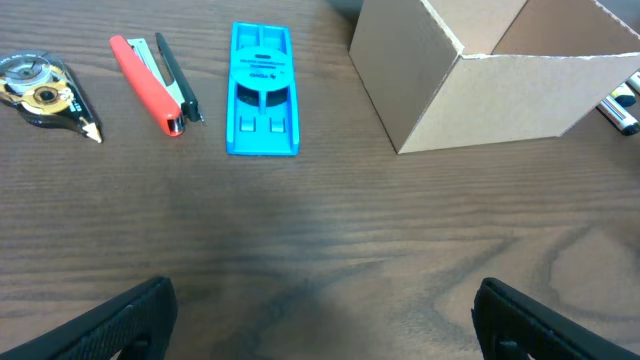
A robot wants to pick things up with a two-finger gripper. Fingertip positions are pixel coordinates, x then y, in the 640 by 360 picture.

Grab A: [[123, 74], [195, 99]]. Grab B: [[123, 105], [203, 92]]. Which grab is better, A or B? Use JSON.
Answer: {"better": "B", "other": "too_narrow"}

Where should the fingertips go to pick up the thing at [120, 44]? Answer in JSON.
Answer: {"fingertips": [[117, 96], [197, 77]]}

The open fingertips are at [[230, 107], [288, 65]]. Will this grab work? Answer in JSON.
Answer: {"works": false, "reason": "too_narrow"}

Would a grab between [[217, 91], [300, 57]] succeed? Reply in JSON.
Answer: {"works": true}

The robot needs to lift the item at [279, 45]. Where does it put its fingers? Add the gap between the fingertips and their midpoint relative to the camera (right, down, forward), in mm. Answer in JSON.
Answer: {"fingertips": [[217, 83], [303, 89]], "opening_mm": 73, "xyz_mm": [-52, -80, 277]}

